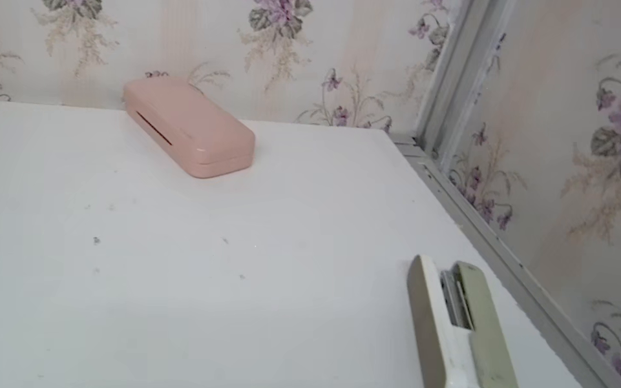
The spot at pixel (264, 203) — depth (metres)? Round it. 0.37
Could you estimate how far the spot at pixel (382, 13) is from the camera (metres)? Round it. 0.54
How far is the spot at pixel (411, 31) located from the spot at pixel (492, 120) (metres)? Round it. 0.14
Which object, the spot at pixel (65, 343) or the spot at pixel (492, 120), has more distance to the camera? spot at pixel (492, 120)
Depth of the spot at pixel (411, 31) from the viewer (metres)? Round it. 0.56
